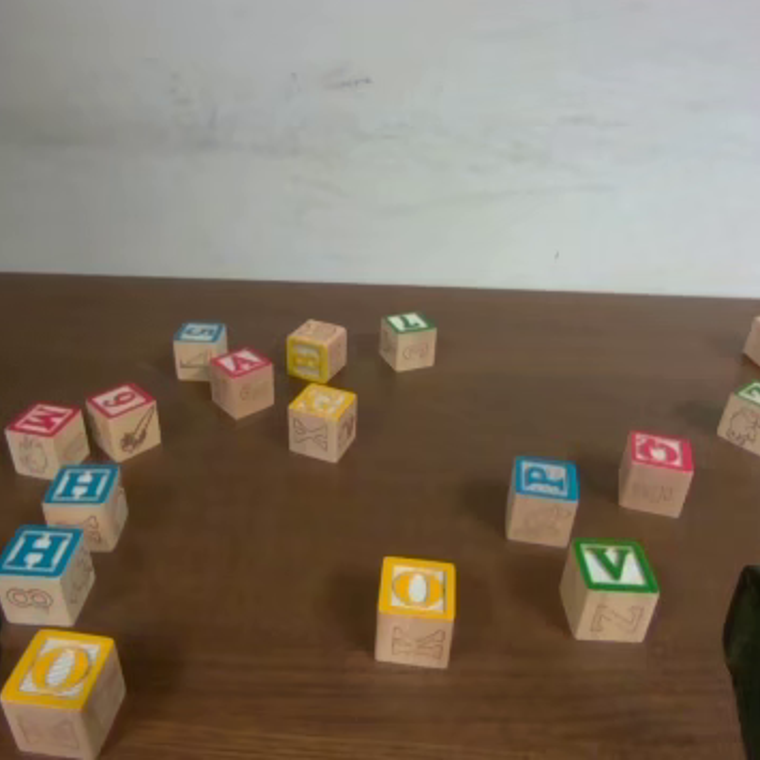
If the cube seen at 414,639 tows the yellow block seen at 67,656 behind it, which way is the pair heading in the image, left or right? Format: JSON
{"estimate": "right"}
In the camera image, is it false that the yellow block seen at 67,656 isn't on the cube seen at 414,639's left? Format: JSON
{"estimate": "yes"}
